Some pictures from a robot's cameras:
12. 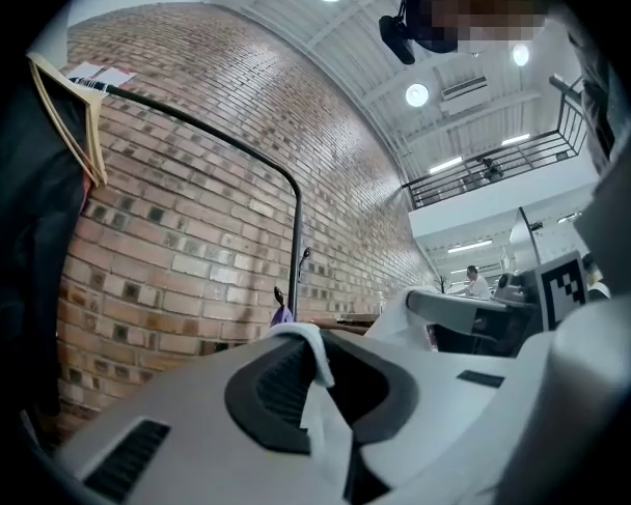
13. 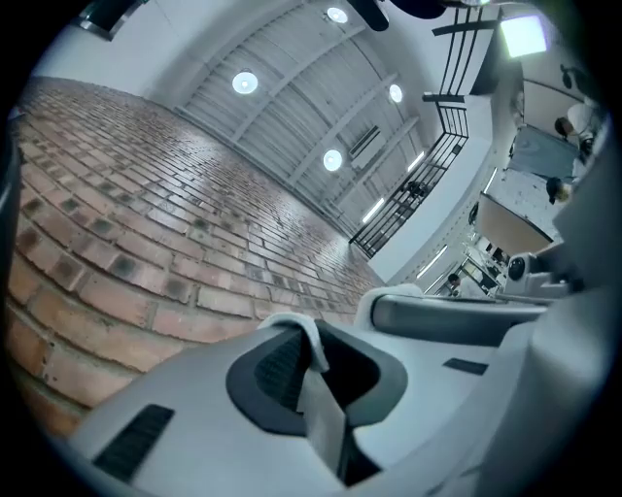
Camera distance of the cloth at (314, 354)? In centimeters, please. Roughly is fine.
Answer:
9 cm
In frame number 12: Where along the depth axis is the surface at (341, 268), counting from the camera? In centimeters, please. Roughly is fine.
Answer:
95 cm
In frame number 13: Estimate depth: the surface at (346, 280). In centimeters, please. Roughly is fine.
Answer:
98 cm
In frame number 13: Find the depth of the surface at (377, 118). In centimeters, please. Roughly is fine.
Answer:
358 cm
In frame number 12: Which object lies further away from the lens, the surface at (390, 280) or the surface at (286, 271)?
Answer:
the surface at (390, 280)
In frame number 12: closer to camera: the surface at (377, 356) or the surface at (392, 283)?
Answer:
the surface at (377, 356)
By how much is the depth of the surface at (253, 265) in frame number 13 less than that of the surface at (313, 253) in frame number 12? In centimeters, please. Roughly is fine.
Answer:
39 cm
